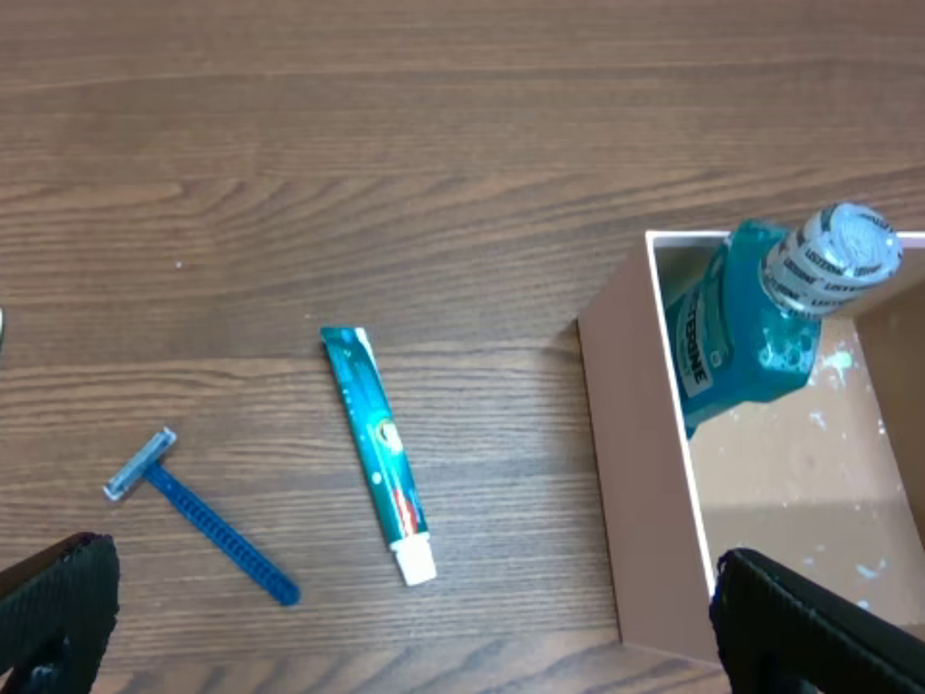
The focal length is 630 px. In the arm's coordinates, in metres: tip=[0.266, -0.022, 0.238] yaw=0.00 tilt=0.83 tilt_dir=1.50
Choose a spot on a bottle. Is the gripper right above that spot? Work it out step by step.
Bottle: pixel (785, 276)
Where the gripper would land: (372, 587)
Error right in the image ~ 0.145 m
Error up in the image ~ 0.106 m
Image right, in the arm's axes = (cos(yaw), sin(yaw)) = (cos(0.00), sin(0.00)) = (1.000, 0.000)
Image up, in the arm's axes = (-sin(yaw), cos(yaw)) = (0.000, 1.000)
Move = error right * image right + error up * image up = 0.145 * (1.000, 0.000) + 0.106 * (0.000, 1.000) = (0.145, 0.106) m
Goal = tip + move = (0.266, -0.022) + (0.145, 0.106) = (0.411, 0.084) m
Length of the move = sqrt(0.145**2 + 0.106**2) = 0.180 m
Lined up (within 0.02 m)? 0.180 >= 0.02, so no
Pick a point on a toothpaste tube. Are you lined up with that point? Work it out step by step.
Toothpaste tube: pixel (382, 455)
Where the gripper would land: (372, 587)
Error right in the image ~ 0.003 m
Error up in the image ~ 0.064 m
Image right, in the arm's axes = (cos(yaw), sin(yaw)) = (cos(0.00), sin(0.00)) = (1.000, 0.000)
Image up, in the arm's axes = (-sin(yaw), cos(yaw)) = (0.000, 1.000)
Move = error right * image right + error up * image up = 0.003 * (1.000, 0.000) + 0.064 * (0.000, 1.000) = (0.003, 0.064) m
Goal = tip + move = (0.266, -0.022) + (0.003, 0.064) = (0.269, 0.042) m
Length of the move = sqrt(0.003**2 + 0.064**2) = 0.064 m
Lined up (within 0.02 m)? 0.064 >= 0.02, so no
